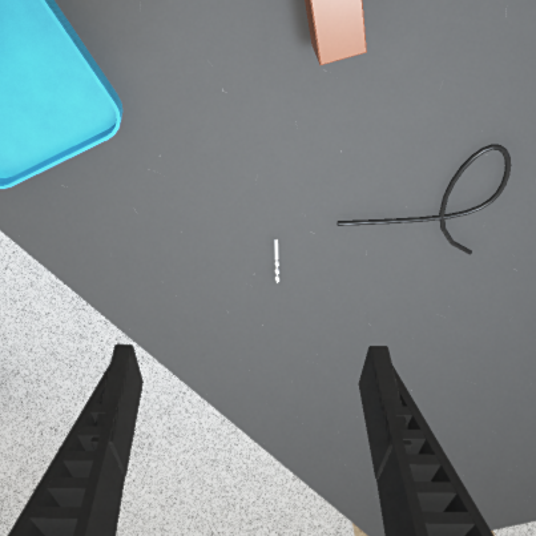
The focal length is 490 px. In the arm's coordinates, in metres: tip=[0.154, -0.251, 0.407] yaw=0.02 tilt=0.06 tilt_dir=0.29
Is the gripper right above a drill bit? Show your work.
Drill bit: at (275, 258)
Where the gripper would land: (225, 3)
Offset right in the image ≈ 0.050 m
Offset up in the image ≈ -0.265 m
Image right, in the arm's axes = (cos(yaw), sin(yaw)) = (cos(0.02), sin(0.02)) = (1.000, 0.020)
Image up, in the arm's axes = (-sin(yaw), cos(yaw)) = (-0.020, 1.000)
Move = offset right × image right + offset up × image up = 0.050 × (1.000, 0.020) + (-0.265) × (-0.020, 1.000) = (0.055, -0.264) m
New position = tip + move = (0.154, -0.251) + (0.055, -0.264) = (0.209, -0.515) m
Length of the move = √(0.055² + (-0.264)²) = 0.270 m
Lined up (within 0.02 m)? 0.270 ≥ 0.02, so no
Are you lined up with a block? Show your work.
Block: at (333, 4)
Where the gripper would land: (225, 3)
Offset right in the image ≈ 0.075 m
Offset up in the image ≈ 0.009 m
Image right, in the arm's axes = (cos(yaw), sin(yaw)) = (cos(0.02), sin(0.02)) = (1.000, 0.020)
Image up, in the arm's axes = (-sin(yaw), cos(yaw)) = (-0.020, 1.000)
Move = offset right × image right + offset up × image up = 0.075 × (1.000, 0.020) + 0.009 × (-0.020, 1.000) = (0.075, 0.010) m
New position = tip + move = (0.154, -0.251) + (0.075, 0.010) = (0.229, -0.241) m
Length of the move = √(0.075² + 0.010²) = 0.076 m
Lined up (within 0.02 m)? 0.076 ≥ 0.02, so no
